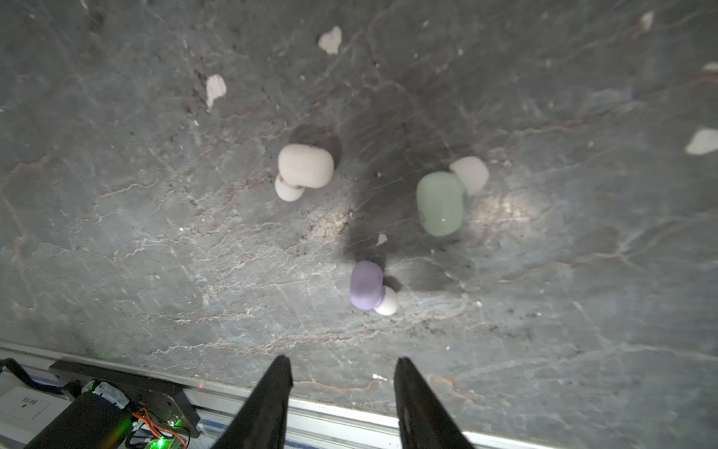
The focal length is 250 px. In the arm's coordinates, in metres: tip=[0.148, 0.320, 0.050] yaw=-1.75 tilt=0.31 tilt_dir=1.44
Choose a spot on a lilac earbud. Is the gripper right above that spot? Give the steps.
Lilac earbud: at (366, 286)
Spot straight below the gripper: (364, 294)
Error right in the image ≈ 0.003 m
Error up in the image ≈ 0.017 m
Image right, in the arm's axes = (cos(yaw), sin(yaw)) = (cos(-1.75), sin(-1.75)) = (-0.178, -0.984)
Image up, in the arm's axes = (-sin(yaw), cos(yaw)) = (0.984, -0.178)
Move = error right × image right + error up × image up = 0.003 × (-0.178, -0.984) + 0.017 × (0.984, -0.178) = (0.016, -0.006) m
New position = tip + move = (0.148, 0.320) + (0.016, -0.006) = (0.164, 0.314) m
Distance to move = √(0.016² + (-0.006)²) = 0.017 m
Lined up (within 0.02 m)? 0.017 < 0.02, so yes
